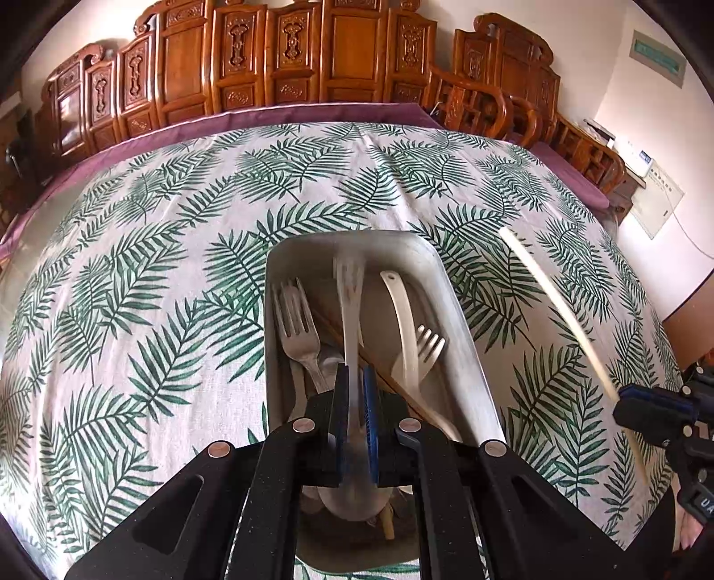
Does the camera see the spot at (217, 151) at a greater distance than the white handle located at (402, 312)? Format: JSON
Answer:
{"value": true}
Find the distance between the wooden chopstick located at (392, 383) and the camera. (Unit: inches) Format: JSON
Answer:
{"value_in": 7.1}
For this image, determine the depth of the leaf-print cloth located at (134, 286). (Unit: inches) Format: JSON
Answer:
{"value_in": 8.4}
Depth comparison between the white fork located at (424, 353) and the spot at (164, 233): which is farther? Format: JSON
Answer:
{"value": "spot at (164, 233)"}
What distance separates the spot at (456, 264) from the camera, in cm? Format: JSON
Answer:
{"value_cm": 26.7}
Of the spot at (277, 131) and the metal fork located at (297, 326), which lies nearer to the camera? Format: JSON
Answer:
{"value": "metal fork located at (297, 326)"}
